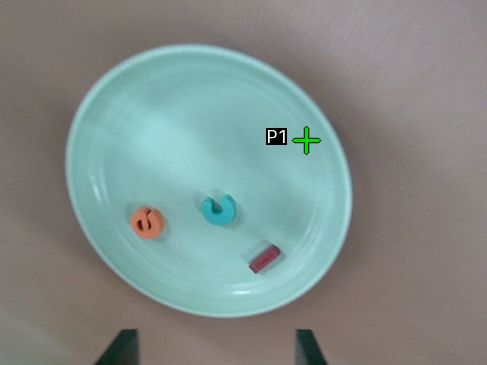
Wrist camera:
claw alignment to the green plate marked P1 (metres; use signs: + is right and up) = [0.054, 0.104]
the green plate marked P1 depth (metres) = 0.217
